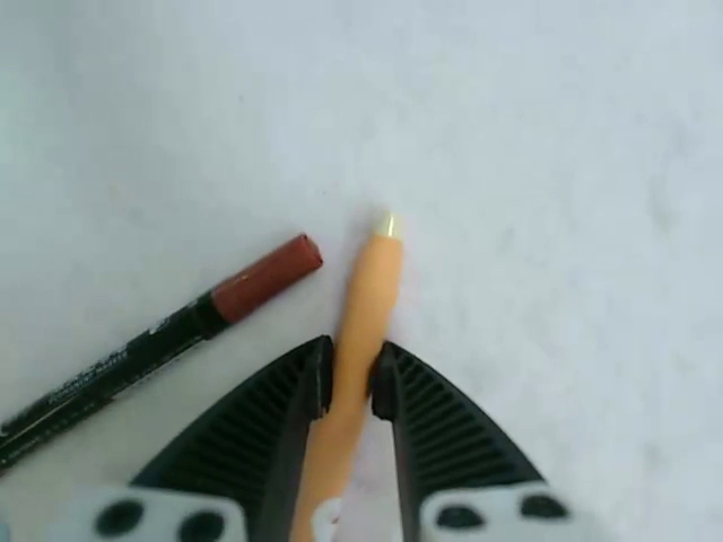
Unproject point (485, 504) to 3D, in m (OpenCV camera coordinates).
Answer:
(0.017, 0.035, 0.077)

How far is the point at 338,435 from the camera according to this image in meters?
0.140

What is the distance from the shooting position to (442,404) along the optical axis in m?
0.107

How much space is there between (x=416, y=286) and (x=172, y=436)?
0.089 metres

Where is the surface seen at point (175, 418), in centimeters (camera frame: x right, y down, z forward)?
(-6.1, 4.5, 15.8)

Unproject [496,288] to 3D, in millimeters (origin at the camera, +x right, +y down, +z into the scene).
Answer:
(36, 5, 149)

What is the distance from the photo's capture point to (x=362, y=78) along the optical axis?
0.139m

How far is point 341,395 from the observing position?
0.444 ft

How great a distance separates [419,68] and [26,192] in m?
0.115

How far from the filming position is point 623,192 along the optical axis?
144 mm

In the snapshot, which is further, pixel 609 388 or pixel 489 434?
pixel 609 388

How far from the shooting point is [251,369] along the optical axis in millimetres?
154

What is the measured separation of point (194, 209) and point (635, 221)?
0.125 meters

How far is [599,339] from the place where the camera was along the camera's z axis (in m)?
0.151

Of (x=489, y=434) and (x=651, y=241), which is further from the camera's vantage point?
(x=651, y=241)

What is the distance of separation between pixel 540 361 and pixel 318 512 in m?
0.080

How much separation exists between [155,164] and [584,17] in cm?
12.3

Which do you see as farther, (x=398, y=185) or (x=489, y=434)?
(x=398, y=185)

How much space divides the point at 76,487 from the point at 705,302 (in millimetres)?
202

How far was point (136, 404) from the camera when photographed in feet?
0.517

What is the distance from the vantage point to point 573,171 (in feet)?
0.470
